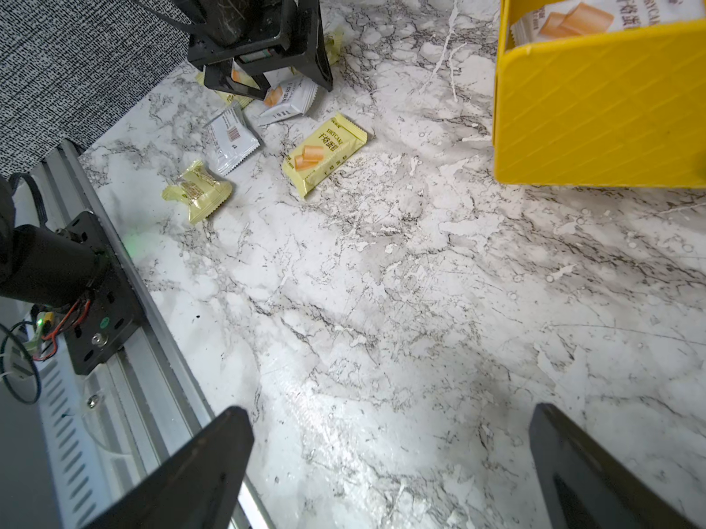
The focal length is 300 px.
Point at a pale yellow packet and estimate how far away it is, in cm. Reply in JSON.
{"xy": [336, 140], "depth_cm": 29.7}
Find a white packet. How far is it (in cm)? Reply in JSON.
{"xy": [554, 19], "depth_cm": 16.4}
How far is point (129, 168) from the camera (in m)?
0.41
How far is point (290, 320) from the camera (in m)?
0.25
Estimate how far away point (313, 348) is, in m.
0.23
